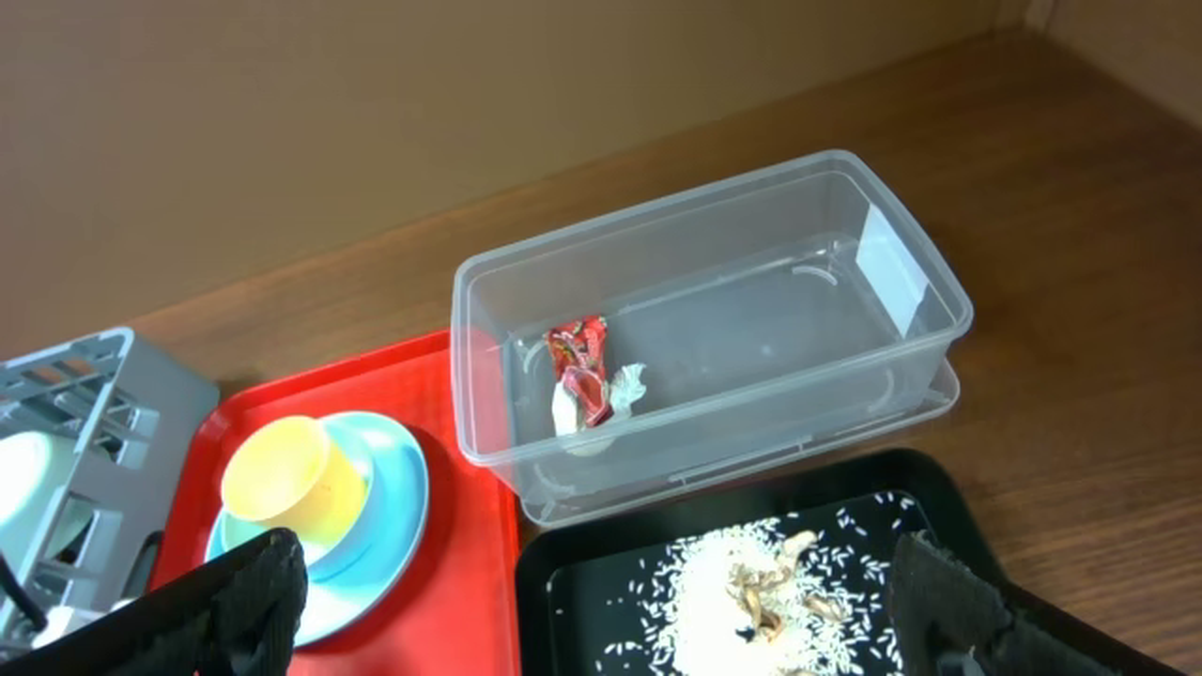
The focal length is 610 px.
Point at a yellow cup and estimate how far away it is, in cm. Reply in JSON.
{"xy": [293, 487], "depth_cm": 39.7}
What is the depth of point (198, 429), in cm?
55.1
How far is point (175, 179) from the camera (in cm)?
60.9
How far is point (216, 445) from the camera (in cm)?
55.2
